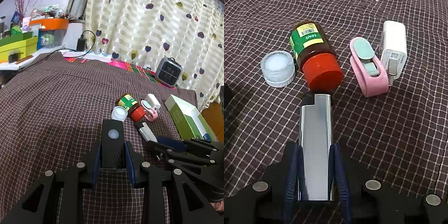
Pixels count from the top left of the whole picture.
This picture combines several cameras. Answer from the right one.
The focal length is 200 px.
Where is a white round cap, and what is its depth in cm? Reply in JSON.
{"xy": [277, 69], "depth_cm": 15.1}
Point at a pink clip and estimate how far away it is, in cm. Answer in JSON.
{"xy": [368, 68], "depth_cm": 14.3}
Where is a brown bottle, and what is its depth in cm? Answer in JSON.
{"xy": [313, 49], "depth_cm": 14.4}
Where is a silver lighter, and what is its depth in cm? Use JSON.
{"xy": [315, 136], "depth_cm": 12.1}
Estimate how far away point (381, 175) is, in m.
0.115
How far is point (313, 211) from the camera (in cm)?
10.6
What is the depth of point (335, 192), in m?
0.105
